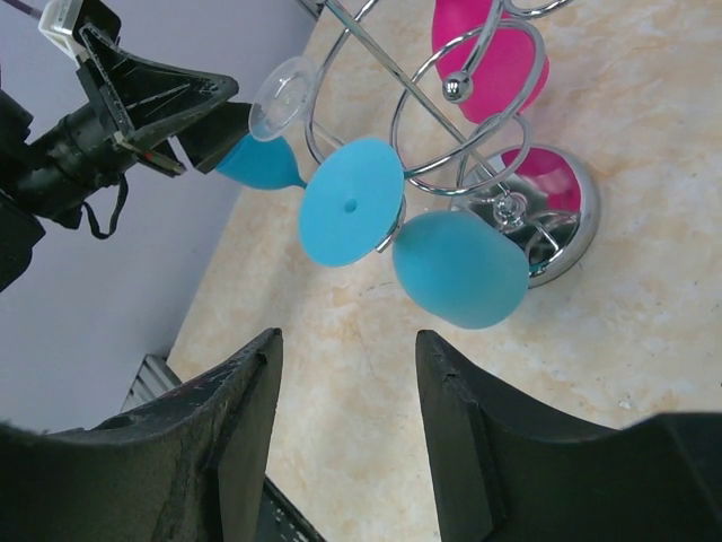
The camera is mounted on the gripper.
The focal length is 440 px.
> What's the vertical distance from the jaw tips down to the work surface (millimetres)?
Roughly 289mm.
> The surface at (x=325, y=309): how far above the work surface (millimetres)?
Roughly 0mm.
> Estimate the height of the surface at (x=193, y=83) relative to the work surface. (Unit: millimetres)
Roughly 281mm.
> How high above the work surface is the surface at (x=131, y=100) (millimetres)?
Roughly 305mm.
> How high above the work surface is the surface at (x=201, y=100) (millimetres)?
Roughly 274mm.
